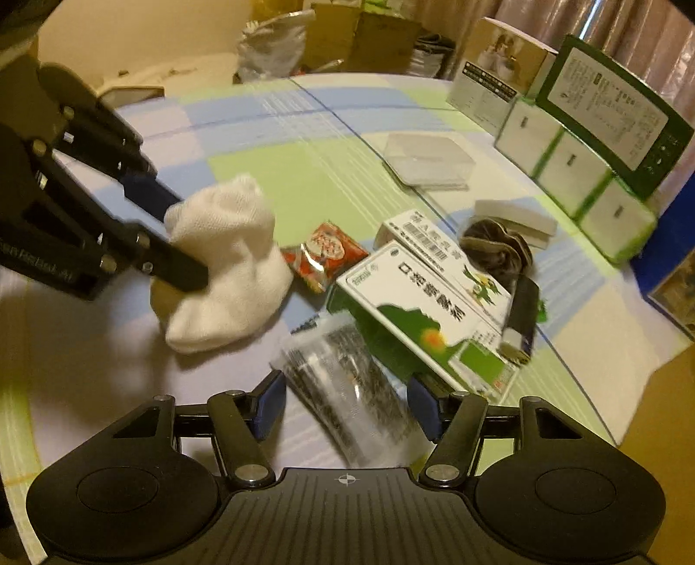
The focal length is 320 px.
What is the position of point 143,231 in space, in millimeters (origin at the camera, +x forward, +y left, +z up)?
(117, 85, 22)

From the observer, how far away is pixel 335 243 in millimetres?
216

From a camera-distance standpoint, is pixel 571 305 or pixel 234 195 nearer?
pixel 234 195

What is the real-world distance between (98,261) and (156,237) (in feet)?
0.13

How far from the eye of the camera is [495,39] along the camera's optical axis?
36.3cm

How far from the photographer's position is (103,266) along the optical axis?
88 mm

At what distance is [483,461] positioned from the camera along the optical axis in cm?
15.4

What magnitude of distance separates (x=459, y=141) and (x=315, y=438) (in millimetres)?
414

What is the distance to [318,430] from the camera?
0.15 meters

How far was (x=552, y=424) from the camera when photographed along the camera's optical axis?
70 mm

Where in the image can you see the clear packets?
(347, 383)

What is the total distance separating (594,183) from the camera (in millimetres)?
314

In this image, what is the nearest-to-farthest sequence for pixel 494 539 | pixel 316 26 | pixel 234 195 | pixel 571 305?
1. pixel 494 539
2. pixel 234 195
3. pixel 571 305
4. pixel 316 26

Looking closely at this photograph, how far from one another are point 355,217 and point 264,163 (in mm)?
104

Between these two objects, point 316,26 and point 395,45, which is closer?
point 316,26

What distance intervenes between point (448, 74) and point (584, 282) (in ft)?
4.84

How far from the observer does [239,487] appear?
0.05 metres

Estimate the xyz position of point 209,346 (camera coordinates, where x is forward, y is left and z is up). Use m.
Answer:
(0.160, 0.073, -0.033)
